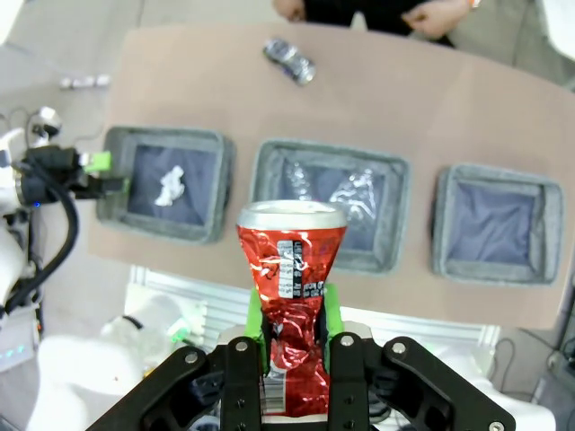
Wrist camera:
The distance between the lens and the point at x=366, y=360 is 3.9 inches.
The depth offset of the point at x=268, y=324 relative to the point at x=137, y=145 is -22.5 inches.
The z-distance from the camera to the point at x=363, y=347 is 4.0 inches.
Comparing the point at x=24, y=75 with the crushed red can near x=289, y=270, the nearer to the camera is the crushed red can near x=289, y=270.
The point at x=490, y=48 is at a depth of 50.7 inches.
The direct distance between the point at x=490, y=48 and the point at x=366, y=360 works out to 72.7 inches.
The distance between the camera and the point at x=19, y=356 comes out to 66.2 inches.
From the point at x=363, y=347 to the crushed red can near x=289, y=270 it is 1.6 inches.
